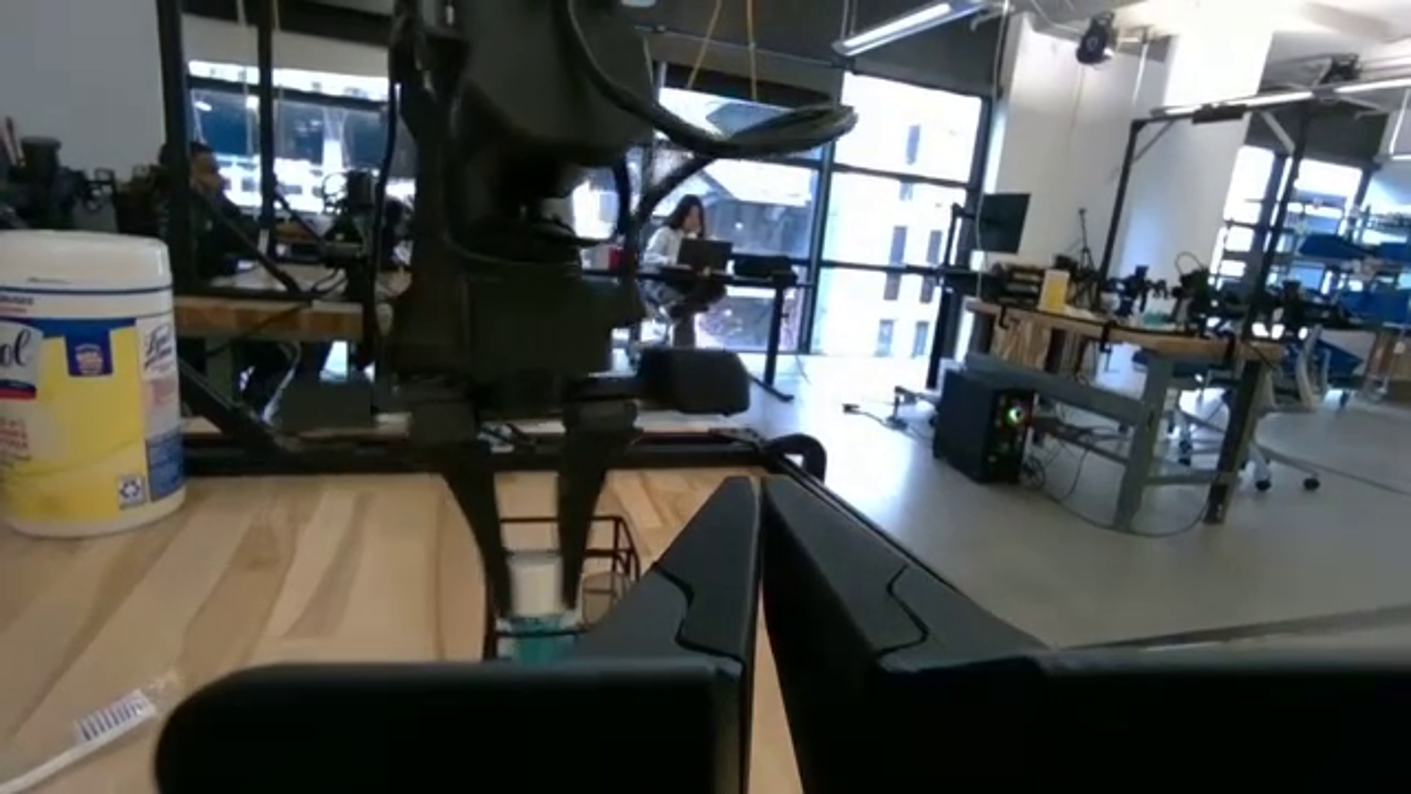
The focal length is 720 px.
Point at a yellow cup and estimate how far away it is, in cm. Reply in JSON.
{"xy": [84, 389], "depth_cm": 49.5}
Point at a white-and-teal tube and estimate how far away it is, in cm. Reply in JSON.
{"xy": [536, 609], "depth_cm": 30.0}
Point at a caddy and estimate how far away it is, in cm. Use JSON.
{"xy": [609, 565], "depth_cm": 55.3}
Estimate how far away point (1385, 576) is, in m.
2.730
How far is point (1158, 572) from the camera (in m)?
2.577
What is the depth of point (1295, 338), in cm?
316.7
